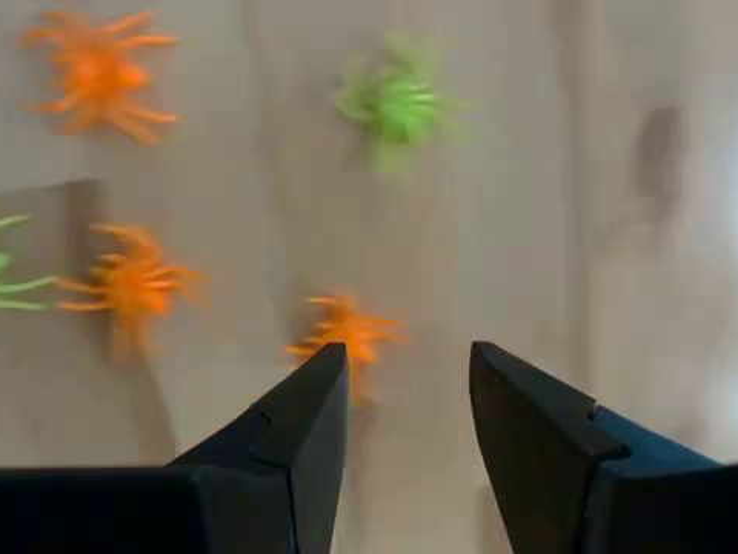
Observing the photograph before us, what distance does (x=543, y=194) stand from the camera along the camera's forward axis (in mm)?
146

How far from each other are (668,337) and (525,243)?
0.067 meters

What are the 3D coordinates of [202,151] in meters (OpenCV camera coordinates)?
(-0.041, -0.031, 0.123)

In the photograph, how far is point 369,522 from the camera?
16.4 cm

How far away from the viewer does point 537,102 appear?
0.452 feet

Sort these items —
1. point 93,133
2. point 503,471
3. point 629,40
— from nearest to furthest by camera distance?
point 503,471, point 93,133, point 629,40

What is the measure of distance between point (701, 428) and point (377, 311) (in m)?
0.137

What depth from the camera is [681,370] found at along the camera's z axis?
0.175 m

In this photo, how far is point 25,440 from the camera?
132mm

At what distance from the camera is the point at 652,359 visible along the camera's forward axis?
17.1 cm

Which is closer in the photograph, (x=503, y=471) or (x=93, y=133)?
(x=503, y=471)

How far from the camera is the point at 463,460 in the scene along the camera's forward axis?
0.165 metres

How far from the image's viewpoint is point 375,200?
0.135 m

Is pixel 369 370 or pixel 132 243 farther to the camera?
pixel 369 370

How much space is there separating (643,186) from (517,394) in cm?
10.5

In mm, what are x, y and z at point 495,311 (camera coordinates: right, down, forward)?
(39, 11, 153)

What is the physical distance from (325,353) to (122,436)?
0.253ft
